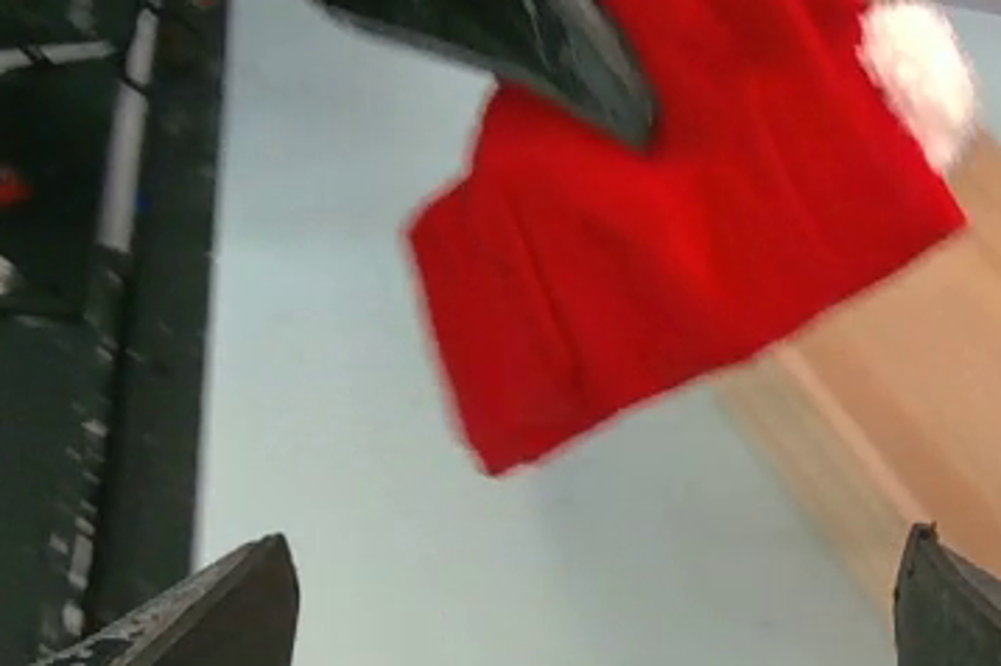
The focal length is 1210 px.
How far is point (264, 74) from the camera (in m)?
0.617
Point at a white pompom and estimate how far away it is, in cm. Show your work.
Position in the image: (912, 54)
Edge pixels: (879, 3), (969, 138)
Apparent size = sqrt((969 - 879)^2 + (138 - 3)^2) = 162 px
Actual size: about 2.5 cm
Distance = focal length * actual size / apparent size = 1210 * 2.5 / 162 = 18.7 cm
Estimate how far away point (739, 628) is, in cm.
51.6
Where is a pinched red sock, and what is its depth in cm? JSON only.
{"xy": [624, 264], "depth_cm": 22.3}
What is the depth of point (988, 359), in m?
0.645
